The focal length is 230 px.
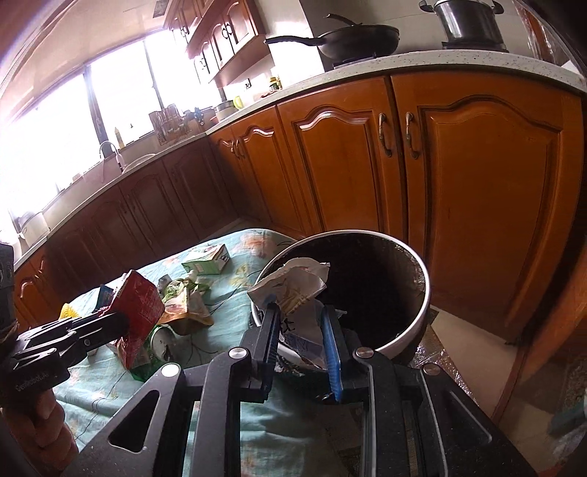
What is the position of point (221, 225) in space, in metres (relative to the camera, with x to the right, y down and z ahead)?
(-0.560, -0.190, 1.575)

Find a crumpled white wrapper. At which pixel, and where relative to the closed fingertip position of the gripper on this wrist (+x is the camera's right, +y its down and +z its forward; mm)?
(294,286), offset (-3, -18, -9)

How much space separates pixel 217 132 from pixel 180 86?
1121mm

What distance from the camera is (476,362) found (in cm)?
45.5

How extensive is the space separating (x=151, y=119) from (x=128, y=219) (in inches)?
33.40

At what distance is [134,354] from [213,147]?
1452 millimetres

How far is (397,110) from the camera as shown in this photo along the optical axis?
1.318 ft

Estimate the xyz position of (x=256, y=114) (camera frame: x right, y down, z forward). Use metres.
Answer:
(-0.170, -0.557, 0.788)

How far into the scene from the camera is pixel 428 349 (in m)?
0.391

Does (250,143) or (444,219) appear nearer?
(444,219)

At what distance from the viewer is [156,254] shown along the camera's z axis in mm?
1349

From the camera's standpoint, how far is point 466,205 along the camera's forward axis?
40.0 cm

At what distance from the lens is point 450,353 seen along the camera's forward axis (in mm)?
518

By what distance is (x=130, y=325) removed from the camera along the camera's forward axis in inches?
6.61

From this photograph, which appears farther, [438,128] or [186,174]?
[186,174]

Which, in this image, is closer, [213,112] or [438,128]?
[438,128]

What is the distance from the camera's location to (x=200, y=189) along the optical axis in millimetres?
1394

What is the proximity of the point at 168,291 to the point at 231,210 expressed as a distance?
135.8 cm
